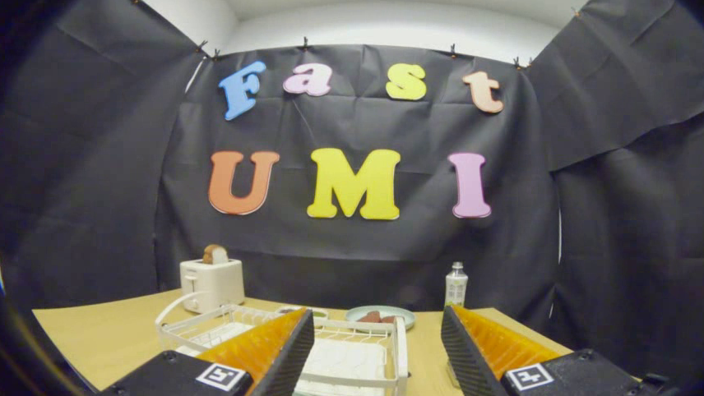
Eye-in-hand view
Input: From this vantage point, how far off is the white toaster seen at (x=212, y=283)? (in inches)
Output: Estimated at 23.5 in.
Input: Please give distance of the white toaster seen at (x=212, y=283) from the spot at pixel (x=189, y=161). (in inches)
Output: approx 29.1 in
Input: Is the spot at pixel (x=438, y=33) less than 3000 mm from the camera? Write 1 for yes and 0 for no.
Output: 1
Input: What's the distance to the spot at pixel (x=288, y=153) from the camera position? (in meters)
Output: Estimated at 1.090 m.
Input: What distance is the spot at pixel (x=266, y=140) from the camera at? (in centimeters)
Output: It's 110.3 cm away.
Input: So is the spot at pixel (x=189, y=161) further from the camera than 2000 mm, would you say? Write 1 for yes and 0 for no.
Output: 0
